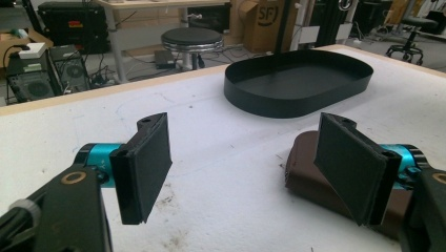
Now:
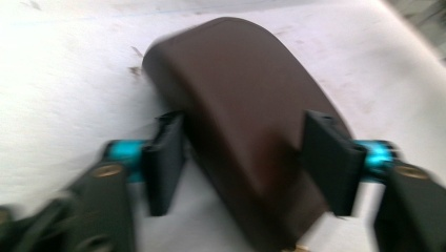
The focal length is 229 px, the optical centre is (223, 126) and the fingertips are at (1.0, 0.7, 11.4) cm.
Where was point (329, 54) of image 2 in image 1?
[397, 131]
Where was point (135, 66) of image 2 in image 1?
[281, 163]
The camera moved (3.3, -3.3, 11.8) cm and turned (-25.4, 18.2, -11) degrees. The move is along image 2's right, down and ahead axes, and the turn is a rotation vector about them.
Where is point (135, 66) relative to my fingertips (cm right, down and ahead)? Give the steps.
Match in image 1: (281, 163)
Lens distortion: small
Corrected for the turn = (281, 163) rotated by (25.4, -18.2, 11) degrees = (209, 63)
Shift in x = 209 − 135 = 74 px
Pixels from centre = 209 − 223 = -14 px
Depth = (focal length × move right − pixels from centre × move ahead) ÷ shift = (229 × 3.3 − (-14) × 11.8) ÷ 74 = (755.7 − (-165.2)) ÷ 74 = 920.9 ÷ 74 = 12.4 cm
Right of the camera = (x − centre x) × depth ÷ focal length = (135 − 223) × 12.4 ÷ 229 = -4.8 cm
Down from the camera = (y − centre y) × depth ÷ focal length = (66 − 126) × 12.4 ÷ 229 = -3.2 cm
From the fingertips = (right, down, depth) − fingertips = (-4.8, -3.2, 12.4) − (1.0, 0.7, 11.4) = (-5.8, -3.9, 1.0) cm
Between the fingers? no
